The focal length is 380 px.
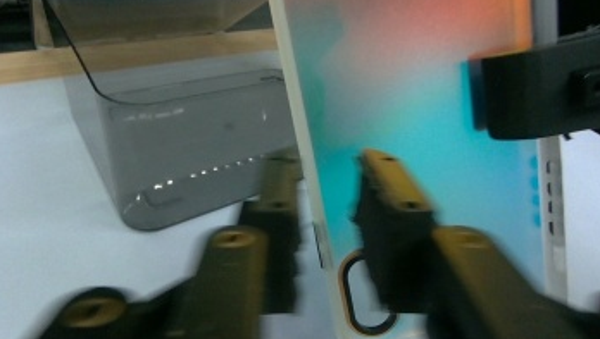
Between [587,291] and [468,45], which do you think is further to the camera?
[587,291]

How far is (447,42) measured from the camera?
11.0 centimetres

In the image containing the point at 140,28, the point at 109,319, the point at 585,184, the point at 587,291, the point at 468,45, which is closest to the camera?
the point at 109,319

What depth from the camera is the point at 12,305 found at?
0.19 m

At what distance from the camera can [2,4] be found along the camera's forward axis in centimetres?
147.5

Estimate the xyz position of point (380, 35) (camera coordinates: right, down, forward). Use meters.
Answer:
(0.025, -0.042, 0.118)

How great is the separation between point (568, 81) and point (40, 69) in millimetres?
410

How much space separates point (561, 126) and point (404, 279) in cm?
6.2

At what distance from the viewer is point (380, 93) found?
119mm

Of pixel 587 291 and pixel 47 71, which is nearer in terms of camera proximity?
pixel 587 291

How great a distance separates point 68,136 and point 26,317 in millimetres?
148

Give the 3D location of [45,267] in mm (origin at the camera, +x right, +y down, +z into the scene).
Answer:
(-144, 56, 208)

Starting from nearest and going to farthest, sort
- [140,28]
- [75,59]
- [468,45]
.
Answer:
[468,45] → [75,59] → [140,28]

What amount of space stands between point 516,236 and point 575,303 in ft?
0.67

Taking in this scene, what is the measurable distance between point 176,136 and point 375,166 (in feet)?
0.82

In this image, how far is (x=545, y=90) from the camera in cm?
9.6

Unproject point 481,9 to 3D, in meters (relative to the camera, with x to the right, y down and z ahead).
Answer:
(0.052, -0.046, 0.108)

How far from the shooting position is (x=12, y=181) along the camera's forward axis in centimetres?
24.6

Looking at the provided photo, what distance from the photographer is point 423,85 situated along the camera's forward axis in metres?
0.12

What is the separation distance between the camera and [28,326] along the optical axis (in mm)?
185

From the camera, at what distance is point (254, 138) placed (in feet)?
1.08

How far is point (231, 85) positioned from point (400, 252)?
1.122 ft

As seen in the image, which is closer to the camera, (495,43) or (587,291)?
(495,43)
